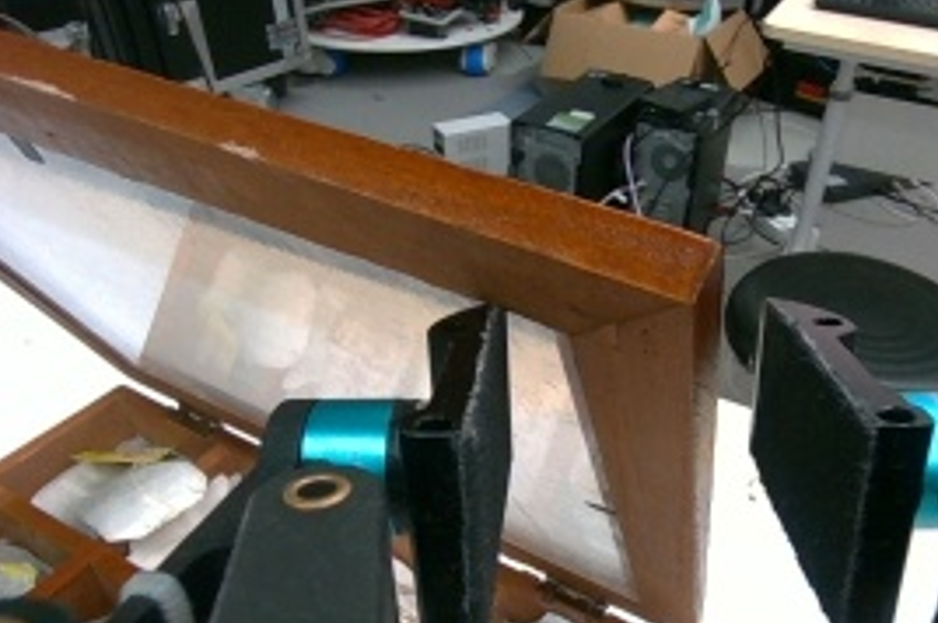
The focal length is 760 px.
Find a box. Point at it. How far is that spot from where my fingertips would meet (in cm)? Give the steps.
Where the fingertips would meet: at (633, 452), depth ≈ 11.2 cm
Box: at (614, 33), depth ≈ 230.3 cm
Forward = object depth - fingertip depth = 230.3 - 11.2 = 219.1 cm
Right of the fingertips ≈ 11.6 cm
Down from the fingertips ≈ -114.6 cm
Straight-line distance = √(forward² + right² + down²) = √(219.1² + 11.6² + (-114.6)²) = 247.5 cm
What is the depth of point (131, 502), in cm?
26.9
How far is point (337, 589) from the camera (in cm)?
6.2
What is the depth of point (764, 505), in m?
0.360
